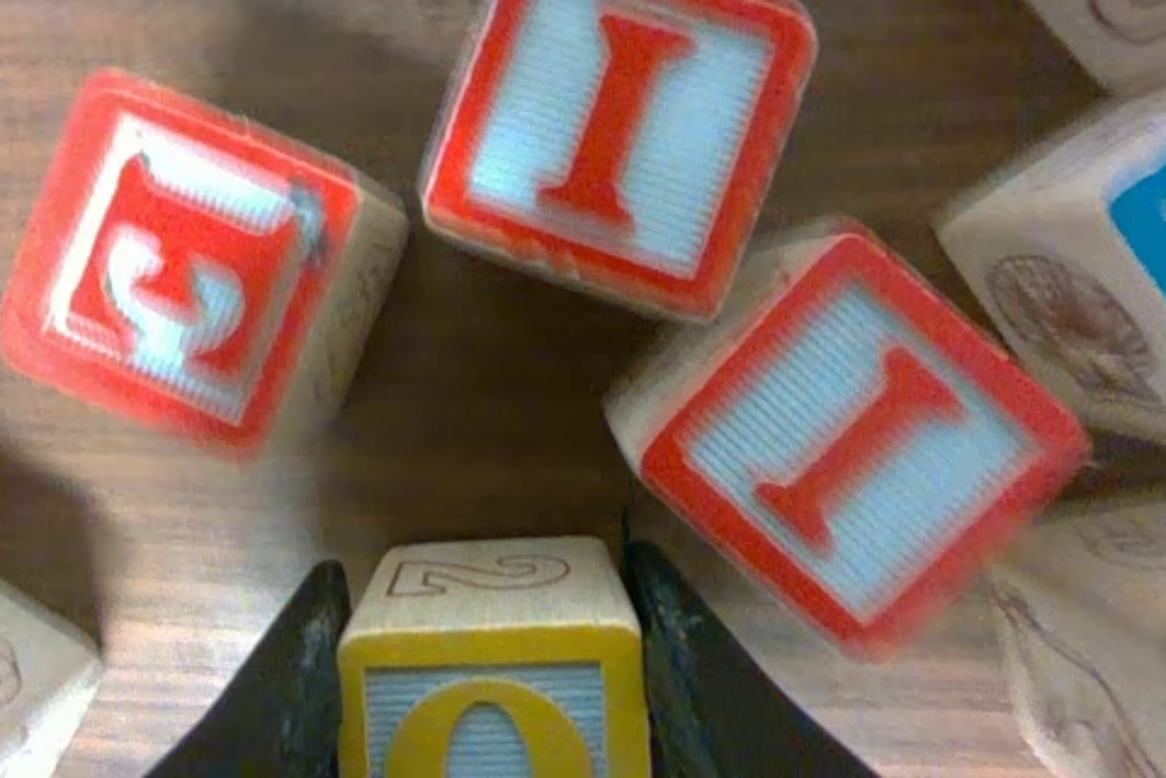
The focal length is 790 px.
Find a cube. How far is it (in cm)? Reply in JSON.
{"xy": [831, 424], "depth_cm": 7.1}
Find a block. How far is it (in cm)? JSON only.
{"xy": [632, 74], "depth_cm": 7.1}
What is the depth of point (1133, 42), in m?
0.09
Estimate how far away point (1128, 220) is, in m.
0.07
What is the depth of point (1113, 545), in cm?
8.5
